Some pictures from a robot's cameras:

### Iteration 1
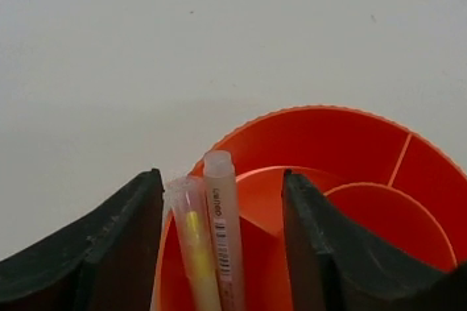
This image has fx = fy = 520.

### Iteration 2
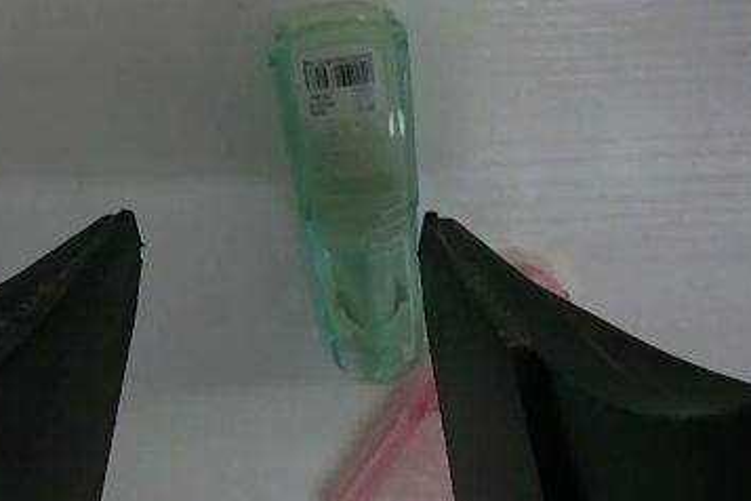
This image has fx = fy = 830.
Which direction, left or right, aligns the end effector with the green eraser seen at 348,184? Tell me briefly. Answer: right

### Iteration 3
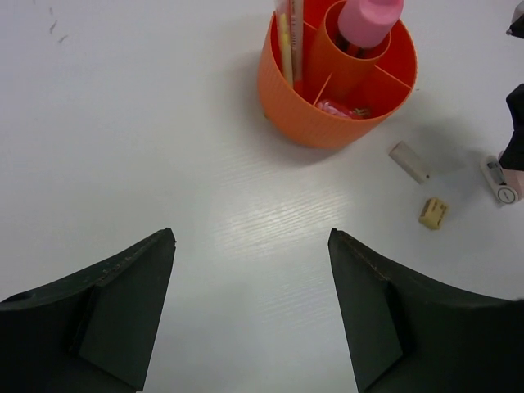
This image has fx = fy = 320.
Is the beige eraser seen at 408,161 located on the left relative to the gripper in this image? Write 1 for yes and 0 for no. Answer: 0
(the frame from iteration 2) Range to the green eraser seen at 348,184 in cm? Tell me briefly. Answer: Close to 16.4 cm.
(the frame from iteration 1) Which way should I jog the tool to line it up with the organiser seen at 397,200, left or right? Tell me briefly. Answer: My answer: right.
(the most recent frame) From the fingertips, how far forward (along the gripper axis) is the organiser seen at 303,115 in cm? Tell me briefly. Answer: Approximately 16.4 cm.
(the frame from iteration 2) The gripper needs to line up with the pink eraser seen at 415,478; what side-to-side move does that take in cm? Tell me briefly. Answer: Approximately 3.0 cm to the right.
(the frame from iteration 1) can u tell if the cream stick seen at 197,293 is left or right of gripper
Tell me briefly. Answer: Easy: left.
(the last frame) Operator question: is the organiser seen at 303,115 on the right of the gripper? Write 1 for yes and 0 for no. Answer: 1
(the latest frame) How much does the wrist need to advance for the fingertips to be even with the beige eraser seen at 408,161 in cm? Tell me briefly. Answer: 19.6 cm.
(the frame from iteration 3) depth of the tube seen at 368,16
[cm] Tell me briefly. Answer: Around 24.1 cm.
